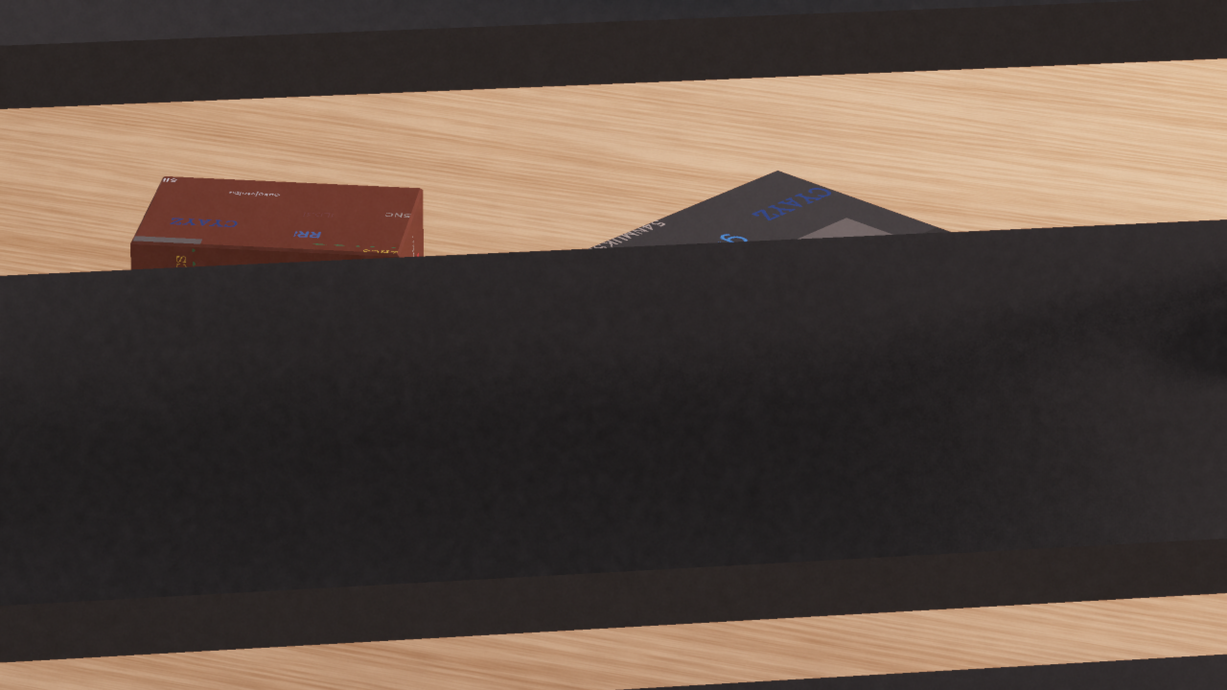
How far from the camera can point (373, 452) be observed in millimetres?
1071

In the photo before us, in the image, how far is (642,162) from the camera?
1.62m

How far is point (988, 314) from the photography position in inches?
45.14

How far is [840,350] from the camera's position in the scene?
3.695 ft

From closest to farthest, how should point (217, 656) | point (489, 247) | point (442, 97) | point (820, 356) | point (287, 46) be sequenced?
point (287, 46) < point (820, 356) < point (217, 656) < point (489, 247) < point (442, 97)

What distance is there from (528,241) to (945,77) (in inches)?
8.65

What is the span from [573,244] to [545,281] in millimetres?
388

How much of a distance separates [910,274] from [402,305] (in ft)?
0.43

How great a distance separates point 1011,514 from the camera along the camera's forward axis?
1.04 m

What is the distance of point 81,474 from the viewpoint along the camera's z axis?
3.475 feet

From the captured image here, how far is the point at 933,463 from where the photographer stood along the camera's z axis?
3.507 feet

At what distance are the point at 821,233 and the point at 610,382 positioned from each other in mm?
402

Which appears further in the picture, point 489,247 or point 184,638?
point 489,247

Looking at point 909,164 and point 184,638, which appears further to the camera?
point 909,164

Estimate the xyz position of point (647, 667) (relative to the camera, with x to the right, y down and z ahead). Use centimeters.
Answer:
(1.0, 9.1, 127.9)

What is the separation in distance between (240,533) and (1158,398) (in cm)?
23.0

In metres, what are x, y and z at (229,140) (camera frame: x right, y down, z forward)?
(-0.138, -0.073, 1.634)

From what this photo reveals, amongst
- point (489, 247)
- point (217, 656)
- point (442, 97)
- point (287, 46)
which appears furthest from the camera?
point (442, 97)

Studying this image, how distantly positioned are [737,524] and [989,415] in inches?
3.37

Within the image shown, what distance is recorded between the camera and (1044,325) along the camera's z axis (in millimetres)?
1141

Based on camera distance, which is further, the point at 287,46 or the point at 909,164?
the point at 909,164

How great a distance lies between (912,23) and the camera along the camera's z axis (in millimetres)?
972

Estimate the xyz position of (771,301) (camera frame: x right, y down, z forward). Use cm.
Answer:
(4.0, -1.1, 115.3)
